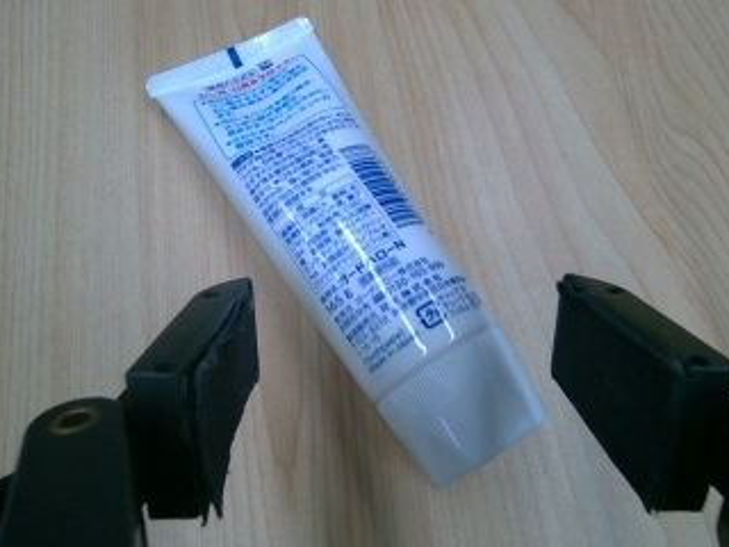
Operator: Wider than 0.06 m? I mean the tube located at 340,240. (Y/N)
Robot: N
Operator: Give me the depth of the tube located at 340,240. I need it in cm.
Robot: 12.8
